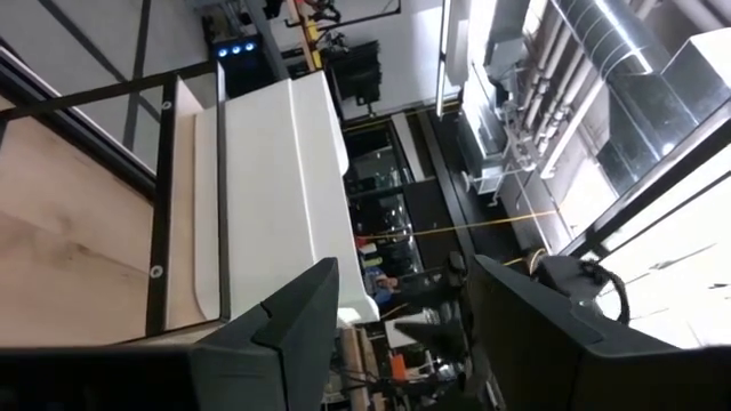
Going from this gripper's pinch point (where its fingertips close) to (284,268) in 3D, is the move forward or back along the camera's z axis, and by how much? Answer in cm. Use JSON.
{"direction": "forward", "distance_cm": 11.2}

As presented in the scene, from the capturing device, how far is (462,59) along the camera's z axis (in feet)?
15.912

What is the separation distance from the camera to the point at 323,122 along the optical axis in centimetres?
27.6

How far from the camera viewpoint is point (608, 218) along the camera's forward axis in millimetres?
2146

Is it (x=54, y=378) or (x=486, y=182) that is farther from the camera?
(x=486, y=182)

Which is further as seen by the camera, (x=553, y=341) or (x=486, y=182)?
(x=486, y=182)

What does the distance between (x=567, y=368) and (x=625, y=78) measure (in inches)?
111.52

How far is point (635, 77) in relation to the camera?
218.4 centimetres

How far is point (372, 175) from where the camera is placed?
5190 millimetres

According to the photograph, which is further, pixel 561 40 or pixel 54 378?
pixel 561 40

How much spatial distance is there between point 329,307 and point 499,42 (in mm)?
4250

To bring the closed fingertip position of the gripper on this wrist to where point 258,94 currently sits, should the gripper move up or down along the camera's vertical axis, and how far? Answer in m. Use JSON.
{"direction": "up", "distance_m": 0.107}

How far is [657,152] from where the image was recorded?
82.07 inches

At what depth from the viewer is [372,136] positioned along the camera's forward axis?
207.76 inches

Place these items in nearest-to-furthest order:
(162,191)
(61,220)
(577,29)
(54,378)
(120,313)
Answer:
(54,378)
(162,191)
(61,220)
(120,313)
(577,29)

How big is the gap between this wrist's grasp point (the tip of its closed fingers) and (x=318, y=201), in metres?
0.147

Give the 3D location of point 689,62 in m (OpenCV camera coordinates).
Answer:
(1.579, -0.726, 1.807)

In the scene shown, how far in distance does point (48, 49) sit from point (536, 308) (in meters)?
2.055

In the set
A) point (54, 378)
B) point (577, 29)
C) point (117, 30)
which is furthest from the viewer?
point (577, 29)

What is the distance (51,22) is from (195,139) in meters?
1.921

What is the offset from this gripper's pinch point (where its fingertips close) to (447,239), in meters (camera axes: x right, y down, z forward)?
(1.062, 0.393, 4.991)

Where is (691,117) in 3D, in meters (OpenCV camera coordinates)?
(1.610, -0.461, 1.828)

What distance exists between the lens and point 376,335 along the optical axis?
2.514 meters

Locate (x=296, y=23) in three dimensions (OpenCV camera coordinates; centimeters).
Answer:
(-66.3, -169.2, 334.7)

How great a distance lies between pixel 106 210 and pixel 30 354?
42.4 centimetres

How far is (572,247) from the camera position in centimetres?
258.1

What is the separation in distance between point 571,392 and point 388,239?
494.5 cm
